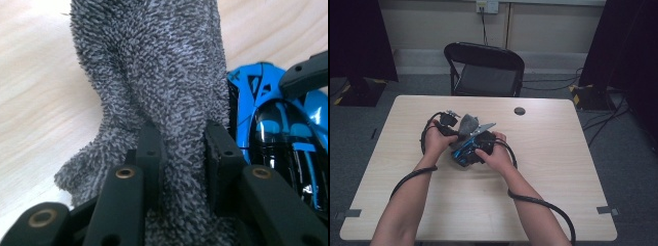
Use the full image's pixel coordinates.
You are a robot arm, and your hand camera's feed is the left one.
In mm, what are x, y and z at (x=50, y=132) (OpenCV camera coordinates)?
(-65, 5, 127)

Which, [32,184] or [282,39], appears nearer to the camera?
[32,184]

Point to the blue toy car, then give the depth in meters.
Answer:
(287,134), 0.121 meters

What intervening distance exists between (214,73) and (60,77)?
9.6cm

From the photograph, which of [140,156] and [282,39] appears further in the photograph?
[282,39]

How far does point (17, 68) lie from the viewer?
5.37 inches

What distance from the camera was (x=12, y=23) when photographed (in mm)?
146

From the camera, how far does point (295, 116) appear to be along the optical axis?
12.9cm

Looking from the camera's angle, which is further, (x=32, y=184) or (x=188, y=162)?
(x=32, y=184)

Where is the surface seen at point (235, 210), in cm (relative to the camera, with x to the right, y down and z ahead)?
(2.4, 2.9, 7.6)

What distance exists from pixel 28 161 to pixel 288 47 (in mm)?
198

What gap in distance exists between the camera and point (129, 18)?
0.084 m

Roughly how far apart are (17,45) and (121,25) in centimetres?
9.7

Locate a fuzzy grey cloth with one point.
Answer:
(157, 77)

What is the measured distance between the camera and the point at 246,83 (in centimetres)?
13.2

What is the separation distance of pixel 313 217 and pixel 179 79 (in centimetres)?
5.6

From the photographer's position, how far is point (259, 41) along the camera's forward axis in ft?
0.574

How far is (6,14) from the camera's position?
147 mm

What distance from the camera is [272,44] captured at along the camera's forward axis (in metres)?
0.176
